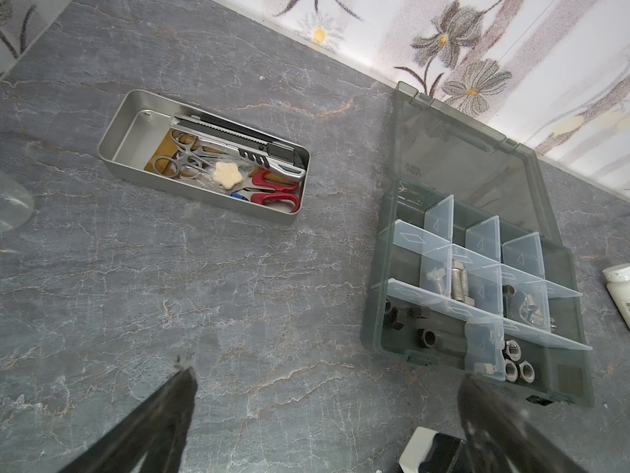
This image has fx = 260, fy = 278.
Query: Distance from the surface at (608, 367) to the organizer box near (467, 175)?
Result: Approximately 34.9 centimeters
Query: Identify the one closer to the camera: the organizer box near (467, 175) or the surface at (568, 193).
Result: The organizer box near (467, 175)
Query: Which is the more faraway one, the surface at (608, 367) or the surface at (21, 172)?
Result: The surface at (608, 367)
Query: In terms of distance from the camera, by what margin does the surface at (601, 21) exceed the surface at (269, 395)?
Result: Approximately 9.4 centimeters
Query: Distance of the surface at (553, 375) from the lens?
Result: Approximately 34.2 centimeters
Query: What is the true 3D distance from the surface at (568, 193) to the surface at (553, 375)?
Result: Approximately 34.0 centimeters
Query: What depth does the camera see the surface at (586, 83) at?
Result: Approximately 41.5 centimeters
